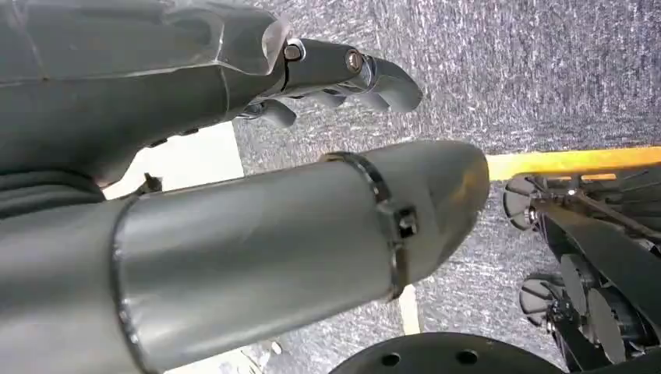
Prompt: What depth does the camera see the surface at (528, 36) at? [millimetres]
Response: Depth: 455 mm.

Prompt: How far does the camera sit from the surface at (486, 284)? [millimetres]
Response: Maybe 571 mm.

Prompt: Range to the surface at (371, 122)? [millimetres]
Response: 650 mm, roughly.

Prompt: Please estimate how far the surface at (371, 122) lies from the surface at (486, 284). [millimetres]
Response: Straight line: 353 mm.

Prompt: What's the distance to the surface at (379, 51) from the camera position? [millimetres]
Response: Somewhere near 608 mm.

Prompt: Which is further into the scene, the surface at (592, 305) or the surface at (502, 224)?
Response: I'd go with the surface at (502, 224).

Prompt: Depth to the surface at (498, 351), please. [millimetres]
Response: It's about 134 mm away.

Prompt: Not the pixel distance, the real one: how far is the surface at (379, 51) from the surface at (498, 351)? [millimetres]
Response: ~568 mm

